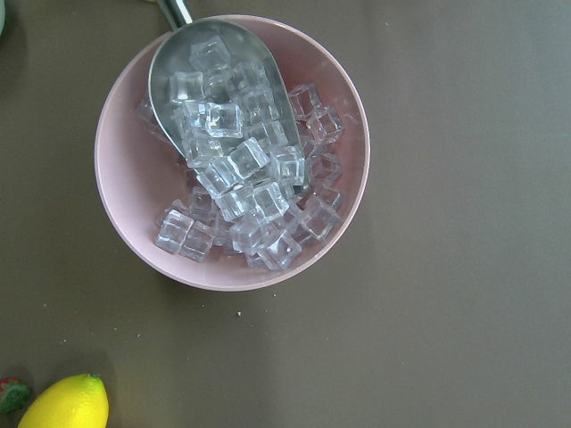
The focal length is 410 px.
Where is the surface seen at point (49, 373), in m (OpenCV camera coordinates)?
(-0.226, 0.153, 0.393)

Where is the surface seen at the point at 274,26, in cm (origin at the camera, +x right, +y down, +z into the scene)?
(-0.9, -13.5, 29.9)

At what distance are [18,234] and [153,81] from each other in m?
0.231

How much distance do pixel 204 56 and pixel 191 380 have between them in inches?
11.14

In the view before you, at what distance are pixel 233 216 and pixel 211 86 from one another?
99 mm

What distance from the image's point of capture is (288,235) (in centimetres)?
30.8

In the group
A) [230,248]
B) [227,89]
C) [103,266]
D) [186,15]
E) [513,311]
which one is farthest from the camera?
[103,266]

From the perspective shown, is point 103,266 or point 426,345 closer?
point 426,345

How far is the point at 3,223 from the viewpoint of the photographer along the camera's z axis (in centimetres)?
40.5

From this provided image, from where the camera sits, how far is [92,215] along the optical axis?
399 millimetres

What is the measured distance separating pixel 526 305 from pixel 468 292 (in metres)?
0.051

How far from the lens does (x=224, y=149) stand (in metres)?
0.301

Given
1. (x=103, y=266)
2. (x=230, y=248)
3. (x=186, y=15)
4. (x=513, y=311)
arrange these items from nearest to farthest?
(x=186, y=15)
(x=230, y=248)
(x=513, y=311)
(x=103, y=266)

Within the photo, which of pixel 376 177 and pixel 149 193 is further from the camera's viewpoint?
pixel 376 177

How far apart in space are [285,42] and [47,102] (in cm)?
25.7

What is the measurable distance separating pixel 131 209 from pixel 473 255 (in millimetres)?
294

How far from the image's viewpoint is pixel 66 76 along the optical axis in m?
0.409

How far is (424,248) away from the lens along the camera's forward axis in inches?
14.69

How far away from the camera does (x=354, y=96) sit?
0.288 m

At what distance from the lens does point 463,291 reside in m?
0.369

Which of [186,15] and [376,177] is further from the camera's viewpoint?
[376,177]

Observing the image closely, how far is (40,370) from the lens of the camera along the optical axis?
393 mm

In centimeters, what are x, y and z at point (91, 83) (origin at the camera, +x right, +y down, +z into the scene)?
(-19.2, -12.8, 40.6)
